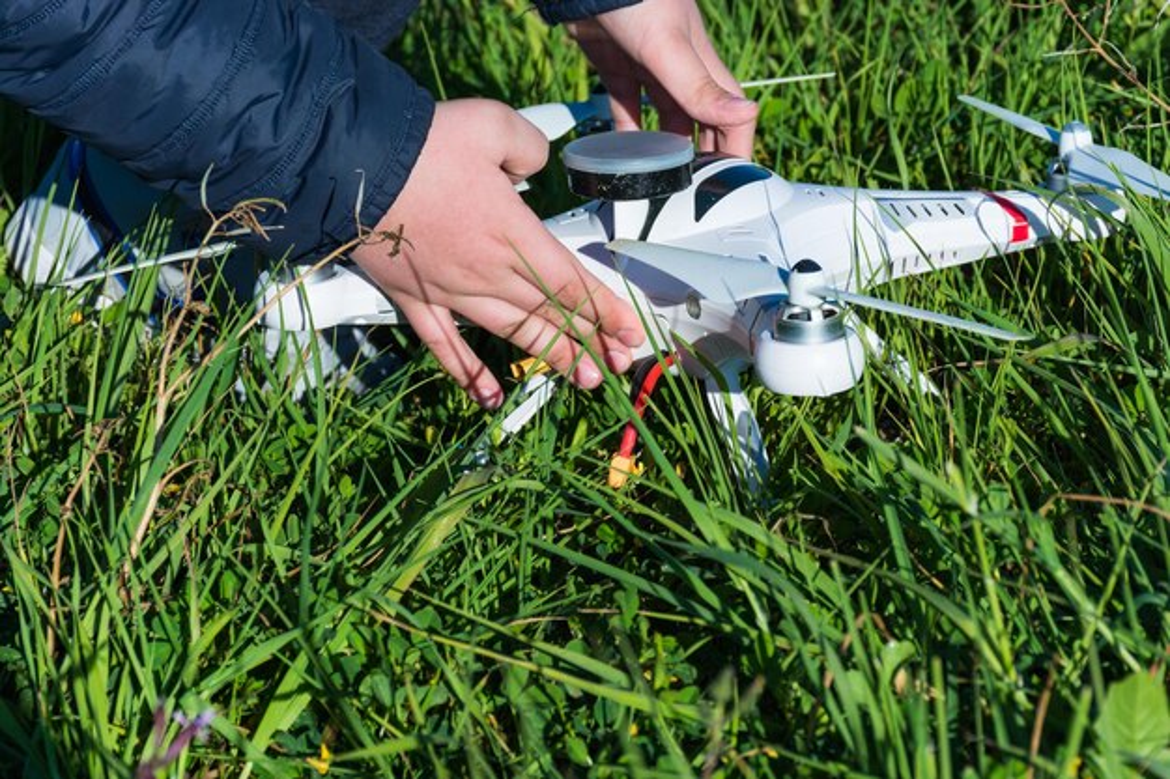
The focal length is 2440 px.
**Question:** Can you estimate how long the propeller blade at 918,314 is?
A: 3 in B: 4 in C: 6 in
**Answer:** B

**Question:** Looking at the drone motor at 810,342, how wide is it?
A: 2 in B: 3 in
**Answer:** A

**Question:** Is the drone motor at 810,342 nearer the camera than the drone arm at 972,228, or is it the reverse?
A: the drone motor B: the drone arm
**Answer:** A

